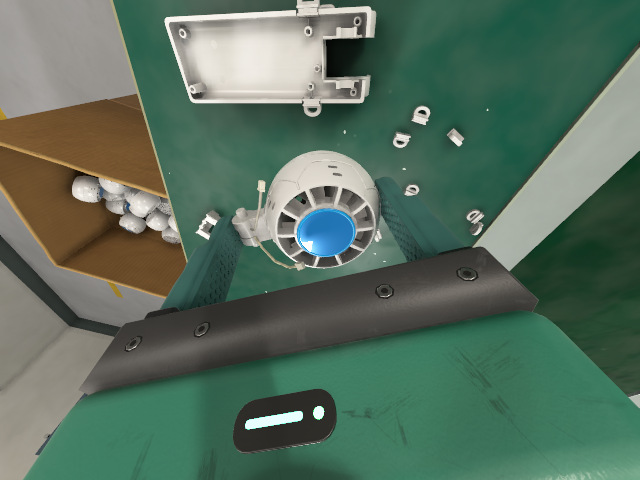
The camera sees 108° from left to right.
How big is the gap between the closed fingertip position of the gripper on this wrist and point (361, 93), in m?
0.079

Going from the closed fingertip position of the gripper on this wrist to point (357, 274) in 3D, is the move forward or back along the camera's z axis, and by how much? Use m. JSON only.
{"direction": "back", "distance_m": 0.085}

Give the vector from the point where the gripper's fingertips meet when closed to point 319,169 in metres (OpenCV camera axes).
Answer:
(0.009, -0.016, -0.036)

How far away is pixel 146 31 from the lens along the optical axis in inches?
6.75

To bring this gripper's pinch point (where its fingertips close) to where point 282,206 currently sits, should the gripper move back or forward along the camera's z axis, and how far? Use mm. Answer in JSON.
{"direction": "back", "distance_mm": 35}

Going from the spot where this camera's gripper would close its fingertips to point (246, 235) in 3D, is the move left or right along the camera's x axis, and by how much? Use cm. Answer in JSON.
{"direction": "left", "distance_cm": 3.7}

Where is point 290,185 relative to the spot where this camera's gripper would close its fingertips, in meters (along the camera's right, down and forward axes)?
(-0.005, -0.008, -0.036)

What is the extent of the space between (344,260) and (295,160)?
0.214 feet

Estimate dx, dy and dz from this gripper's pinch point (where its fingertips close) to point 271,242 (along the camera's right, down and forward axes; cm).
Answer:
(-5.1, 2.2, 13.8)

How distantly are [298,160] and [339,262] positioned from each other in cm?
6.3

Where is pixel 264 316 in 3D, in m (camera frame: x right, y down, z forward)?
(-0.015, 0.021, 0.062)

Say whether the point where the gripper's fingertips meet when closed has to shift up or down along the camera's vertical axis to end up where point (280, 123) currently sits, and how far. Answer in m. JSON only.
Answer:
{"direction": "up", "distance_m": 0.080}

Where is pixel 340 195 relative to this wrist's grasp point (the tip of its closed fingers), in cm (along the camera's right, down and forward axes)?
(1.9, -0.3, -3.7)

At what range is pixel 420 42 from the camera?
0.153 metres

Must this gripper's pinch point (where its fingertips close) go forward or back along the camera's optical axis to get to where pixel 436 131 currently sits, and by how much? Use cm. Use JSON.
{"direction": "forward", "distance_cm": 3.3}

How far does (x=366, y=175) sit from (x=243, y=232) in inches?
3.19

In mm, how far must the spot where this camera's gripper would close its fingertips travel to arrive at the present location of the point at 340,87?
78

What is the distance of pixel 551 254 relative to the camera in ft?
0.790

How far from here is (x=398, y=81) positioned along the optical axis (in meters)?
0.168

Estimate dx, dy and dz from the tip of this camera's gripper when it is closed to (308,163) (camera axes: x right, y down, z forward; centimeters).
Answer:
(0.3, -2.0, -3.3)
